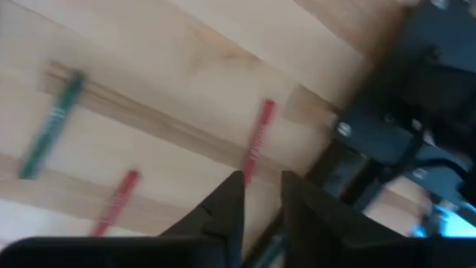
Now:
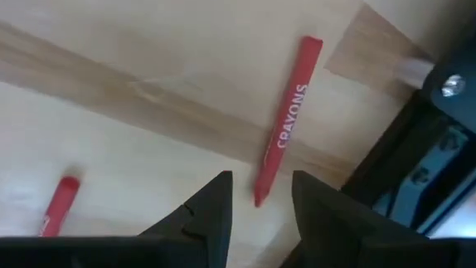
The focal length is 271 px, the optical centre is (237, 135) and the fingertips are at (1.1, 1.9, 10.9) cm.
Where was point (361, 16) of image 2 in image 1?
[298, 89]
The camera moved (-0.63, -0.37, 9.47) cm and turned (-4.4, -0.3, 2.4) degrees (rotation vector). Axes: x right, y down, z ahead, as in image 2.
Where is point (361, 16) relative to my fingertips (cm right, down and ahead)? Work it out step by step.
In image 1: (298, 89)
Lens distortion: small
Corrected for the turn = (298, 89) rotated by (4.4, 0.3, -2.4) degrees = (298, 65)
Parallax in x = 298 - 361 = -63 px
Pixels from centre = 298 - 237 = 61 px
Depth = (focal length * move right - pixels from centre * move ahead) / parallax = (271 * (-0.63) - 61 * 9.47) / (-63) = (-170.73 - 577.67) / (-63) = -748.4 / (-63) = 11.9 cm
Right of the camera = (x - centre x) * depth / focal length = (361 - 237) * 11.9 / 271 = 5.4 cm
Down from the camera = (y - centre y) * depth / focal length = (16 - 135) * 11.9 / 271 = -5.2 cm
From the fingertips = (right, down, depth) - fingertips = (5.4, -5.2, 11.9) - (1.1, 1.9, 10.9) = (4.3, -7.1, 1.0) cm
Between the fingers? no
